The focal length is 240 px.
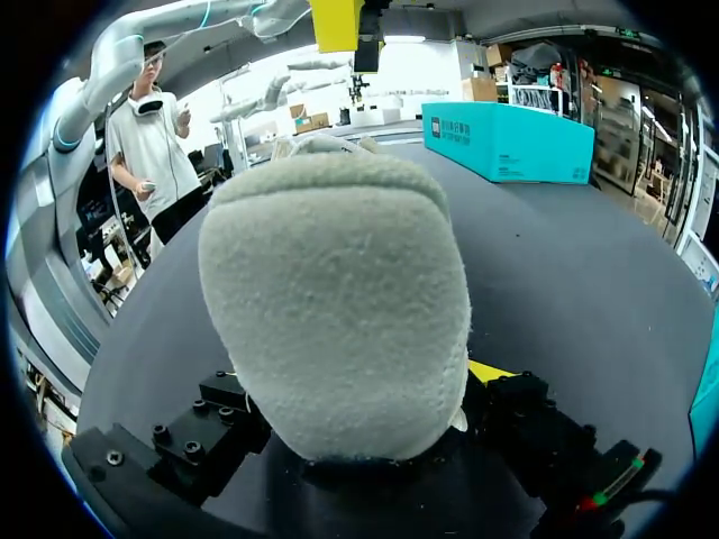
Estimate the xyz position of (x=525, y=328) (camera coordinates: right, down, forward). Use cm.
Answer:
(10.1, 3.5, 13.4)

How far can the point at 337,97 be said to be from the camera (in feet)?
9.664

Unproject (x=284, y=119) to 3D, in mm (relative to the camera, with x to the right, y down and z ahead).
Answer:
(-1500, -2611, 3081)

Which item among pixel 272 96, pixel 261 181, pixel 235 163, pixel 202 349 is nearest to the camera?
pixel 261 181

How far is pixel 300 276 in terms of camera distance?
0.043 m

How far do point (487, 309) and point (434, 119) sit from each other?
544 mm

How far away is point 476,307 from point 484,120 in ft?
1.082

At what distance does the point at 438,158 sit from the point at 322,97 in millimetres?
3702

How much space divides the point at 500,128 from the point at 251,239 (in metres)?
0.393

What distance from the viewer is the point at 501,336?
13.4cm

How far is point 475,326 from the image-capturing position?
0.144 meters

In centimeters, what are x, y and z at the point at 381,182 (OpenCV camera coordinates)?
(0.1, -1.9, 4.5)

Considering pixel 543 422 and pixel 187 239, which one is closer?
pixel 543 422

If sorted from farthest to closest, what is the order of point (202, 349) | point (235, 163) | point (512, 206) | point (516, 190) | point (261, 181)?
point (235, 163)
point (516, 190)
point (512, 206)
point (202, 349)
point (261, 181)

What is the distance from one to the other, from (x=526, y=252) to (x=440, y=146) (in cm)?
43.2

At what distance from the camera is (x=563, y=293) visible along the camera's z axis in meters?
0.148

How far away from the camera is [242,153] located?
161.7 cm

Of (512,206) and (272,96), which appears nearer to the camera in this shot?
(512,206)

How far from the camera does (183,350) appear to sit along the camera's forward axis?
15.0 cm

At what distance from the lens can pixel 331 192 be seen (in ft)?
0.143

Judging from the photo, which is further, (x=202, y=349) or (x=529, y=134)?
(x=529, y=134)

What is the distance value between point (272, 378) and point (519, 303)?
0.166 metres

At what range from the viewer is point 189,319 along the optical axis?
179 mm
